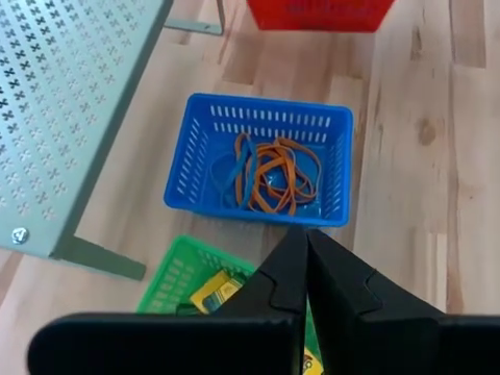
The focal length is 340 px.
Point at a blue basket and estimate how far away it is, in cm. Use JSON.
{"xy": [223, 116], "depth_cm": 33.2}
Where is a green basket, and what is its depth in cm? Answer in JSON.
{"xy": [195, 260], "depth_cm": 29.4}
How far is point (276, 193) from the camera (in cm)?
32.7
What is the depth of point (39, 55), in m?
0.23
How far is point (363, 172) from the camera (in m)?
0.35
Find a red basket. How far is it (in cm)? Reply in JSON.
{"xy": [355, 16], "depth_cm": 39.3}
